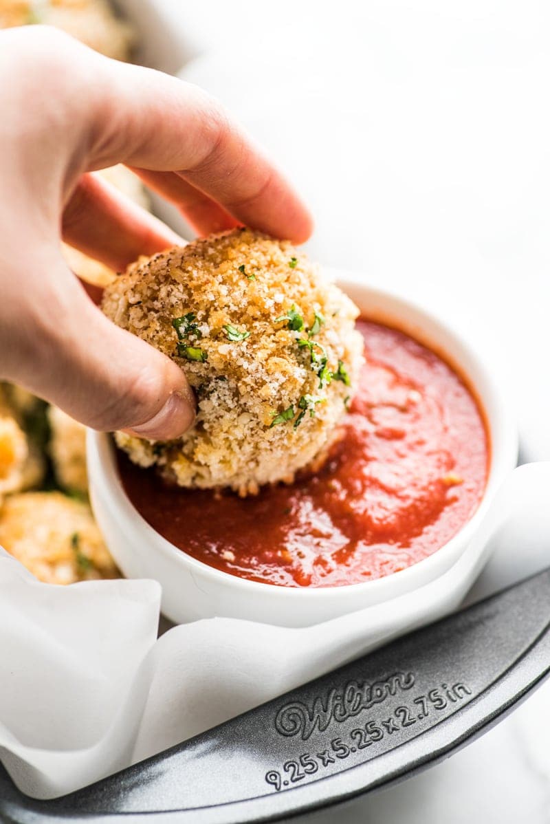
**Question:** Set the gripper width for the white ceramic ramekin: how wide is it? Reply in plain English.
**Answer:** Looks like 8.6 cm.

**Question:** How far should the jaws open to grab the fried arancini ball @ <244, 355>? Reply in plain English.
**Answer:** Roughly 5.0 cm.

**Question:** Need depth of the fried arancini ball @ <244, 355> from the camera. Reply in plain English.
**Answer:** About 24.7 cm.

